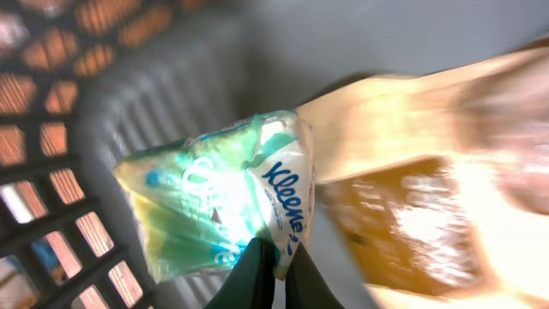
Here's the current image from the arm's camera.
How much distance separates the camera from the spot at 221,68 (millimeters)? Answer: 160 millimeters.
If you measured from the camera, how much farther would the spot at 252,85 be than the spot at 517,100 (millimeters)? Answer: 43 millimeters.
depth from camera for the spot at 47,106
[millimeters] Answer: 145 millimeters.
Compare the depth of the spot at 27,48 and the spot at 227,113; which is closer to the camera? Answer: The spot at 27,48.
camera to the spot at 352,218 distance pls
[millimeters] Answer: 145 millimeters.
